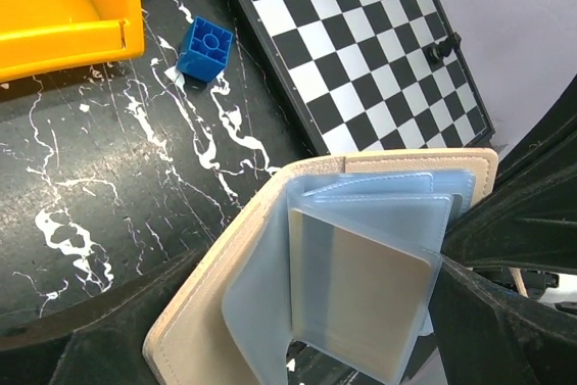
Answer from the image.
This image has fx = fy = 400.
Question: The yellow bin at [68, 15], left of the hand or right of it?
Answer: For the yellow bin at [68, 15], it's left.

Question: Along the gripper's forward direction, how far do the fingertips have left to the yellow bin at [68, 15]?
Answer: About 22.5 centimetres, forward only.

